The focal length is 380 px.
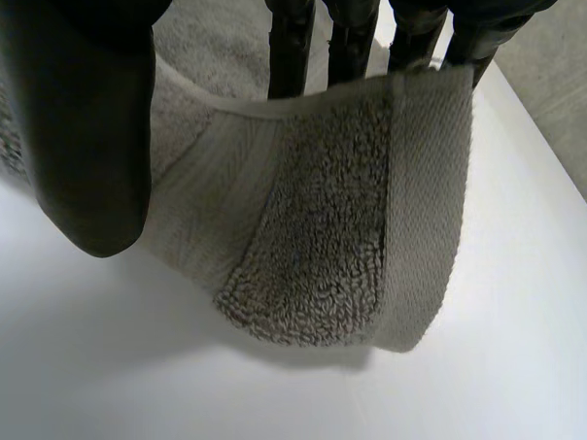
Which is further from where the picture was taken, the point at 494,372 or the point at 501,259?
the point at 501,259

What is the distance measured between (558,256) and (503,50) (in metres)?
0.395

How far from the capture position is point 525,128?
54.5 centimetres

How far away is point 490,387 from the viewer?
0.882ft

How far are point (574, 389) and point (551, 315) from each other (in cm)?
6.2

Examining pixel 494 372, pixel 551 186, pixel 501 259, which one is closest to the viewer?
pixel 494 372

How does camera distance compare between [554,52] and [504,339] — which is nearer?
[504,339]

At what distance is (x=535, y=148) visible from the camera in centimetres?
52.8

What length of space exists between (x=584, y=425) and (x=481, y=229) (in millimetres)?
171

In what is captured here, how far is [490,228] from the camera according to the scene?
35.8 centimetres

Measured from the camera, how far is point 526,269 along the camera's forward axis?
36.0cm

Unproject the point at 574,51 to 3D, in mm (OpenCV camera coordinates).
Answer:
(407, -243, 556)

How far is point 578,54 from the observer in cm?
55.3

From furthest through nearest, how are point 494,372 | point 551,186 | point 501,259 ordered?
1. point 551,186
2. point 501,259
3. point 494,372

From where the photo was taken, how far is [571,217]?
0.479m

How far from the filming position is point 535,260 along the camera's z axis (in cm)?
37.6

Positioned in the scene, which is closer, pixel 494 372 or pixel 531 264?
pixel 494 372

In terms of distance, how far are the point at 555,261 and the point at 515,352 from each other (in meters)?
0.153

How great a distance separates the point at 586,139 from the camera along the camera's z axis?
0.546 meters

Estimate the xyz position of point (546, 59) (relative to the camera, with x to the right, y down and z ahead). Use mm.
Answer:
(385, -244, 584)

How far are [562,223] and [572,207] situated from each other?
0.224 ft

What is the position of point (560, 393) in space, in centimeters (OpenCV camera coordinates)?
(21.2, 13.8, 30.6)

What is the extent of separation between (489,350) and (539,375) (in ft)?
0.191
